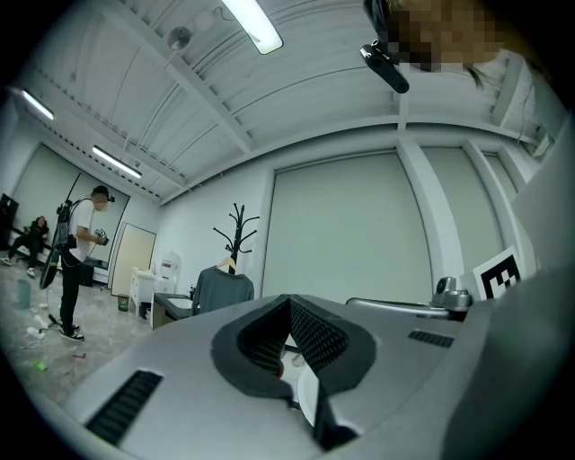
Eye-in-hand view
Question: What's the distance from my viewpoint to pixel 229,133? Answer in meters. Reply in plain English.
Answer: The camera is 1.40m from pixel 229,133.

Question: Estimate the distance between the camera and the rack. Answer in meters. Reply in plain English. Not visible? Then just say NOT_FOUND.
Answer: Approximately 1.09m.

